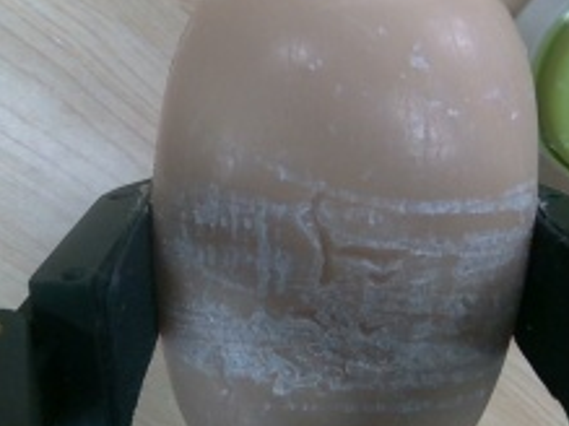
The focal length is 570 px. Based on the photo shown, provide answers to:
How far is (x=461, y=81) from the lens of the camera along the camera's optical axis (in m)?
0.068

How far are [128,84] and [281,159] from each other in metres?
0.093

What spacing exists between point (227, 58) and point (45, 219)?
0.375ft

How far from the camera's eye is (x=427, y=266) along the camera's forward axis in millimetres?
73

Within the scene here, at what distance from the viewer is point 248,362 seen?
0.261 feet

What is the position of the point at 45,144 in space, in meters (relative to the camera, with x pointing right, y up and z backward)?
(-0.065, 0.019, -0.155)

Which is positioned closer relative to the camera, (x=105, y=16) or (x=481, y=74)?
(x=481, y=74)

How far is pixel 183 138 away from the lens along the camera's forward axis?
0.074 m

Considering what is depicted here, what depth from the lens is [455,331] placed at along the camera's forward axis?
0.256 feet

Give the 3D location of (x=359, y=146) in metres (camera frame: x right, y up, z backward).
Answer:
(0.009, 0.008, -0.067)

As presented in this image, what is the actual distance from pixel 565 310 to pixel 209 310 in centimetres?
5.0

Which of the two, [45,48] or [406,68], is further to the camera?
[45,48]

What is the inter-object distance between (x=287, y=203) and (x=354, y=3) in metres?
0.025

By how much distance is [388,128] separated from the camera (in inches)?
2.62

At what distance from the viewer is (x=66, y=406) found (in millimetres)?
72

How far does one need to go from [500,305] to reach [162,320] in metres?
0.051

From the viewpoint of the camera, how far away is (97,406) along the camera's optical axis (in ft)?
0.233

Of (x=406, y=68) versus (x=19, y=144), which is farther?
(x=19, y=144)

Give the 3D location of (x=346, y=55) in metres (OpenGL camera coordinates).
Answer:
(0.007, 0.019, -0.066)

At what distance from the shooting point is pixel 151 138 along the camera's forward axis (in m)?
0.154

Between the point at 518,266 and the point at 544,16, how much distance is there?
0.069m
